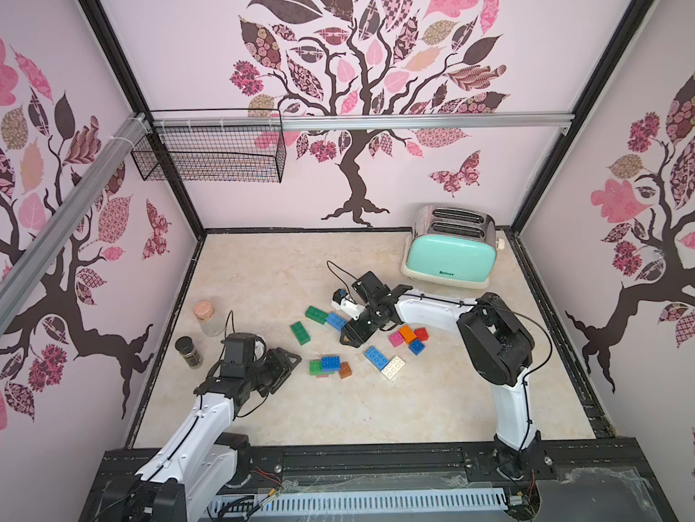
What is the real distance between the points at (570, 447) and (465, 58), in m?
0.98
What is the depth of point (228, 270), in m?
1.12
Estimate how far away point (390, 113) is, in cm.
95.3
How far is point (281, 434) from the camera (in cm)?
80.1
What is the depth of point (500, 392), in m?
0.58
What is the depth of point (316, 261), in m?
1.15
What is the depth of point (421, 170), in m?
1.11
